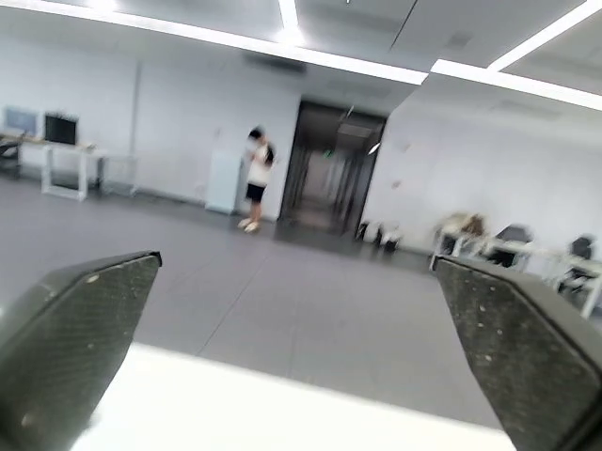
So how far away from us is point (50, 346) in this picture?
around 70 millimetres
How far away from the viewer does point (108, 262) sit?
around 84 millimetres
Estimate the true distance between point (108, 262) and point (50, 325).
around 21 millimetres
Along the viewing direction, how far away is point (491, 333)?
around 77 millimetres
